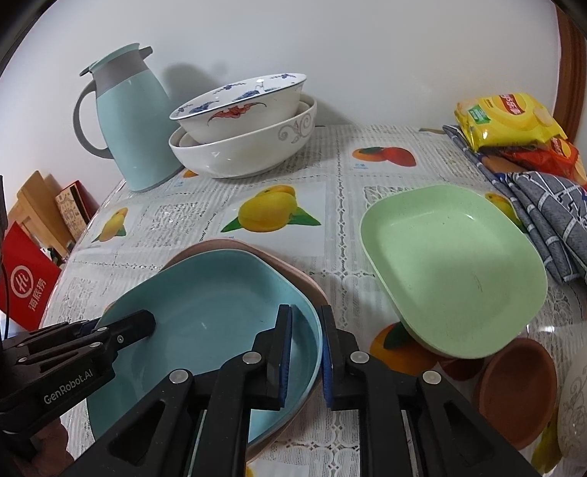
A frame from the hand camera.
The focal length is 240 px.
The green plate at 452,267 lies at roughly 15.5 centimeters from the camera.
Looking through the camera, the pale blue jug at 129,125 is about 24.9 centimeters away.
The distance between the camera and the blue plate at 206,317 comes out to 15.6 centimeters.
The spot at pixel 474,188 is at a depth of 20.9 centimeters.
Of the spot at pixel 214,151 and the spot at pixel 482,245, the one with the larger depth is the spot at pixel 214,151.
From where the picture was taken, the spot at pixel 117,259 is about 22.2 centimeters away.
